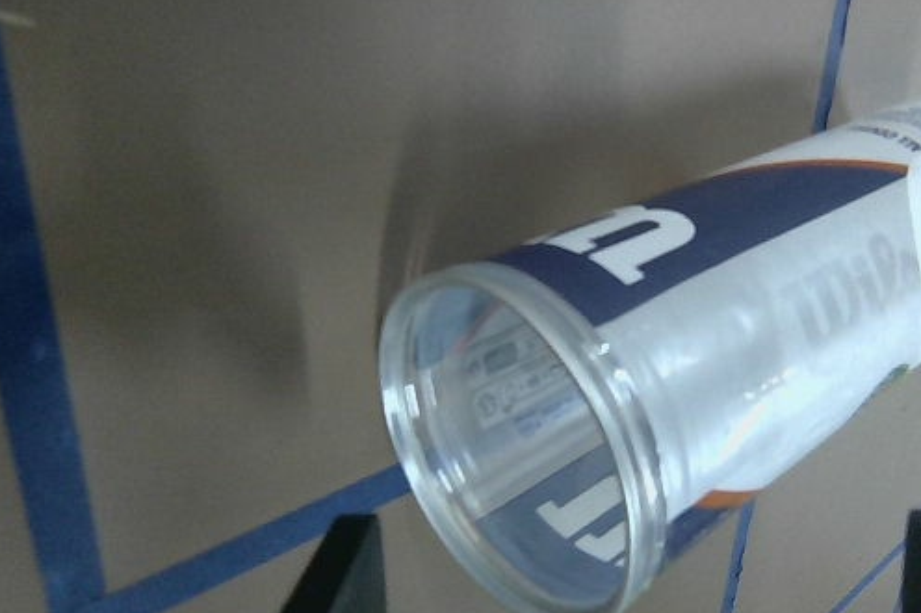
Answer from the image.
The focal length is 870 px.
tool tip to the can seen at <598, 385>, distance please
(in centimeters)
The gap is 3 cm.
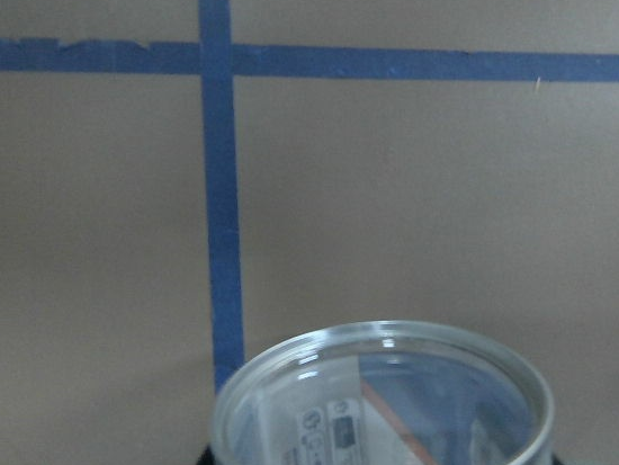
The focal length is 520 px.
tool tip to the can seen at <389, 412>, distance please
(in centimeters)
The gap is 2 cm.
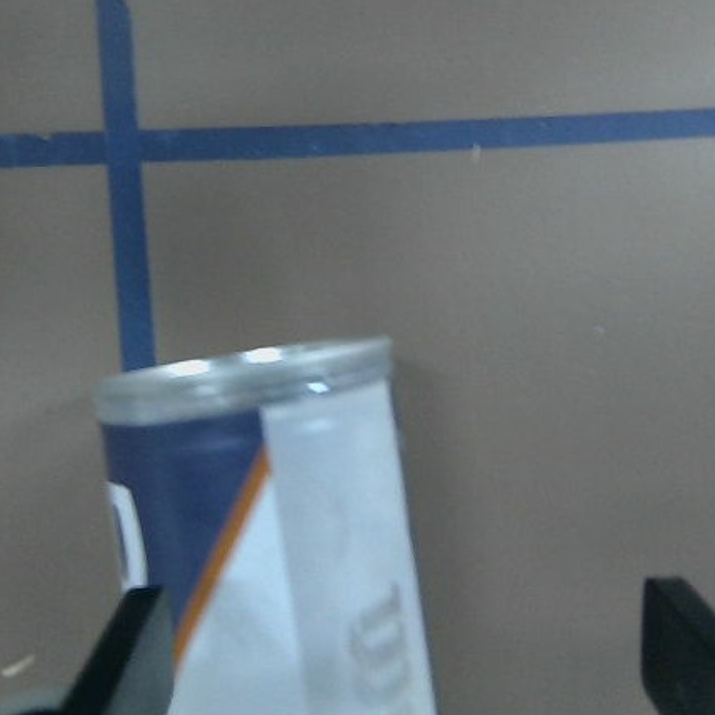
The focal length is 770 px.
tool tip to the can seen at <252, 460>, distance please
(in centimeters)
The gap is 4 cm.
